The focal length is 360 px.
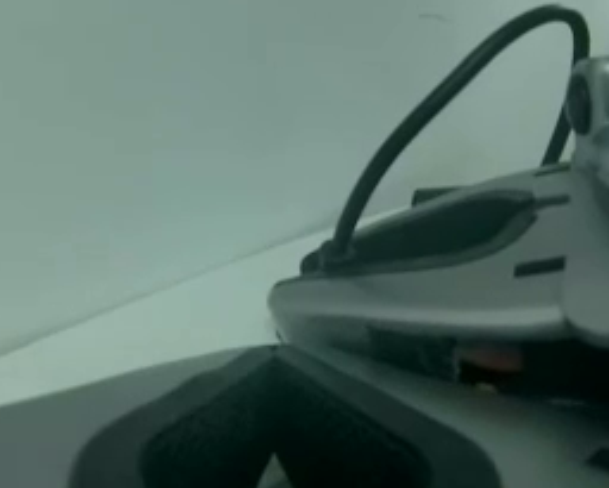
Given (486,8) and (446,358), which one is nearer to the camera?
(446,358)

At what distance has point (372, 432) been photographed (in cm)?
7.7

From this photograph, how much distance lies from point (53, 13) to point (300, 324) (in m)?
0.133

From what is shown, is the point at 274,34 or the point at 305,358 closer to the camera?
the point at 305,358

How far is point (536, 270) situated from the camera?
0.070 meters

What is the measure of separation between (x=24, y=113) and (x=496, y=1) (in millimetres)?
393

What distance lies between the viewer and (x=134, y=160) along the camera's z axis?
0.144 meters

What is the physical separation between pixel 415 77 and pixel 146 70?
0.669ft

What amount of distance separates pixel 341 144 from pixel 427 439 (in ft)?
0.657

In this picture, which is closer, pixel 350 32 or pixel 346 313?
pixel 346 313

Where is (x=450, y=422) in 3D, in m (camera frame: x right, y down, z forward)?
(0.032, 0.039, 0.075)

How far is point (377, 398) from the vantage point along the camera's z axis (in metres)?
0.082

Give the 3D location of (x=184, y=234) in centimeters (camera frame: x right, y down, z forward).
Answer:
(-6.5, -0.4, 19.1)

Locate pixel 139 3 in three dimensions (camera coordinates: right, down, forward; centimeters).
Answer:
(-6.2, -8.9, 10.6)

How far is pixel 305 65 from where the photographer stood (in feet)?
0.599

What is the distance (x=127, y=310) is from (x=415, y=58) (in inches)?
10.13

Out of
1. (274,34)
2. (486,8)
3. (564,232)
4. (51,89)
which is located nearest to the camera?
(564,232)

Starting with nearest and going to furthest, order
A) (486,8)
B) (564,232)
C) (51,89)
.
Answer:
(564,232) < (51,89) < (486,8)

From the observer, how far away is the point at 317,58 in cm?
18.5

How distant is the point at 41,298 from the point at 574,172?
0.218m

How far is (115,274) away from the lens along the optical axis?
172mm

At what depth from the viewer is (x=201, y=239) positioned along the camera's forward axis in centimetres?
20.1

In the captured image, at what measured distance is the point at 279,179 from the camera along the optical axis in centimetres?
22.0
